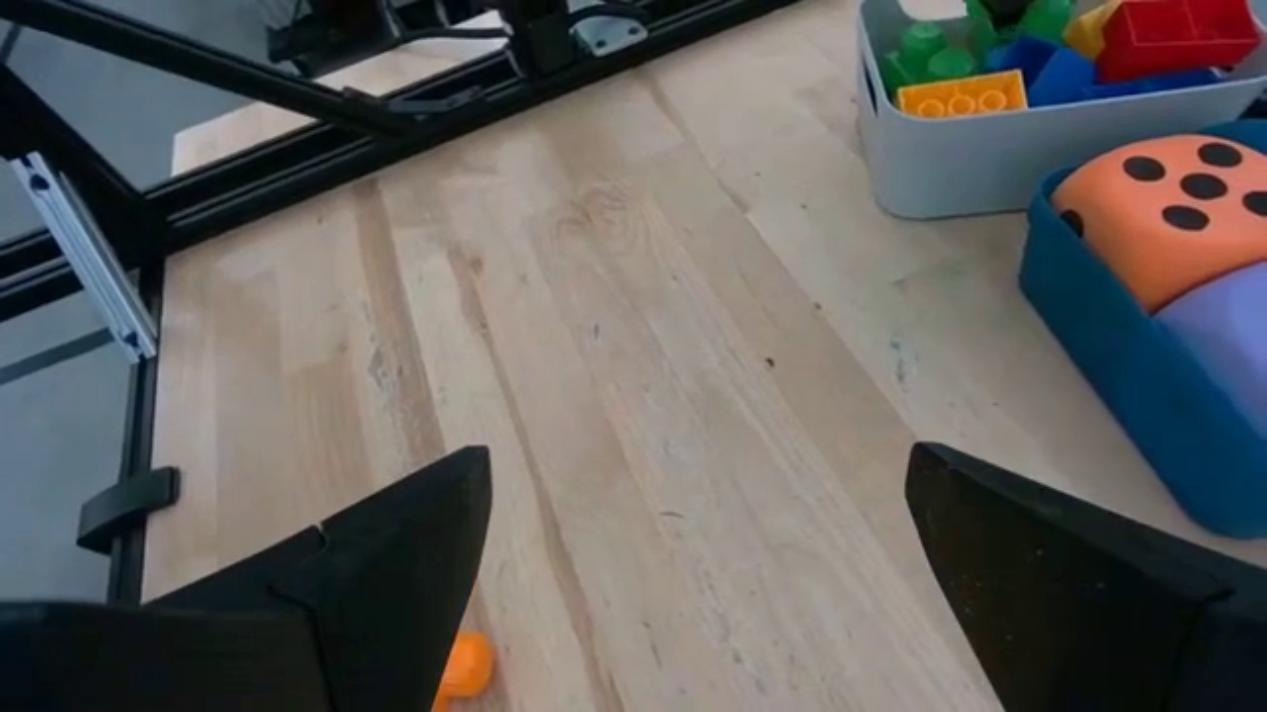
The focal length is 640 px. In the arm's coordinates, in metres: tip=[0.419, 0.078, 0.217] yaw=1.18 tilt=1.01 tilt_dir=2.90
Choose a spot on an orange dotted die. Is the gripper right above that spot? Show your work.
Orange dotted die: pixel (1163, 204)
Going straight down, the gripper lands at: (776, 685)
Offset right in the picture ≈ 0.196 m
Offset up in the picture ≈ 0.172 m
Picture right, in the arm's axes = (cos(yaw), sin(yaw)) = (cos(1.18), sin(1.18)) = (0.381, 0.925)
Picture up, in the arm's axes = (-sin(yaw), cos(yaw)) = (-0.925, 0.381)
Move = offset right × picture right + offset up × picture up = 0.196 × (0.381, 0.925) + 0.172 × (-0.925, 0.381) = (-0.084, 0.247) m
New position = tip + move = (0.419, 0.078) + (-0.084, 0.247) = (0.335, 0.325) m
Length of the move = √((-0.084)² + 0.247²) = 0.261 m
Lined up (within 0.02 m)? 0.261 ≥ 0.02, so no
